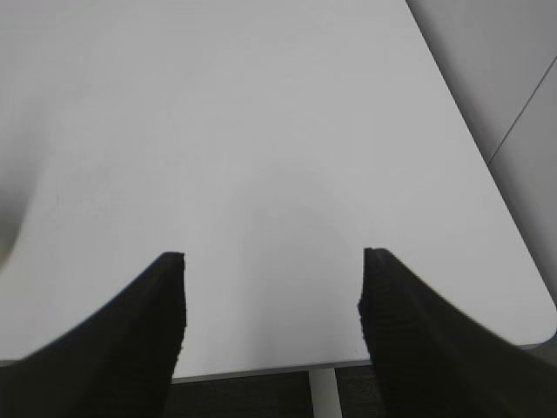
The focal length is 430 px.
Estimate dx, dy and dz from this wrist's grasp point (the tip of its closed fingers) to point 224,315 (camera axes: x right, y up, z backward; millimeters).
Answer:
(-45, -76, -232)

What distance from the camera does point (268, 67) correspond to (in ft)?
1.76

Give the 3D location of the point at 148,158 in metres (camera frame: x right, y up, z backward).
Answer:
(-0.138, 0.036, -0.447)

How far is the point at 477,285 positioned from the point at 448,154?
0.15m

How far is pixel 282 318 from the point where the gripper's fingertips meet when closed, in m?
0.24

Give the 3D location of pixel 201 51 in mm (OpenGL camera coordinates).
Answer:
(-102, 181, -551)

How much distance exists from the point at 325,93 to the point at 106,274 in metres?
0.31

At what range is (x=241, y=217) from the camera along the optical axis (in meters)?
0.41

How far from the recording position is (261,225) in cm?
40.4

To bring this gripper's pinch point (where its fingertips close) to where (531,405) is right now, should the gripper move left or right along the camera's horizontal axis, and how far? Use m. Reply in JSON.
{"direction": "right", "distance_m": 0.034}

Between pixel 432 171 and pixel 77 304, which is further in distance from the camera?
pixel 432 171

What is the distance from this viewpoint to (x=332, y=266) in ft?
1.25

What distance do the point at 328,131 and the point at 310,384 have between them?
757 millimetres

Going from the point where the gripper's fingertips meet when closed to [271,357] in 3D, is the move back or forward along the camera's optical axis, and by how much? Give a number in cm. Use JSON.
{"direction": "forward", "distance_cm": 21.4}

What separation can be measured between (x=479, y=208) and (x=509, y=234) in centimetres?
3.6

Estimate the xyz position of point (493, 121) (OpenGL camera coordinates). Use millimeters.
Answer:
(231, 77, -468)

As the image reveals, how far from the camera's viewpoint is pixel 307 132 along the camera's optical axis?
1.558ft

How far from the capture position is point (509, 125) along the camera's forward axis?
440 mm

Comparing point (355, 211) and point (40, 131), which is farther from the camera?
point (40, 131)

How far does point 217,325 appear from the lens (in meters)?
0.35

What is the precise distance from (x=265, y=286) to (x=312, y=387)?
0.69 metres

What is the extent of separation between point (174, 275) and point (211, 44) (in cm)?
50.7

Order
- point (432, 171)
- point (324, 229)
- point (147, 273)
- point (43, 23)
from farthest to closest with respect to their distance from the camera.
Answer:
point (43, 23)
point (432, 171)
point (324, 229)
point (147, 273)

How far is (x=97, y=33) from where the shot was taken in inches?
22.21

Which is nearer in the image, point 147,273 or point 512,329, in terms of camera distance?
point 147,273

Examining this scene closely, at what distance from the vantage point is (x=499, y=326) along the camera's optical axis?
35.6 cm

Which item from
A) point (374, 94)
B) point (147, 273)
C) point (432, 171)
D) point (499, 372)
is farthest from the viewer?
point (374, 94)
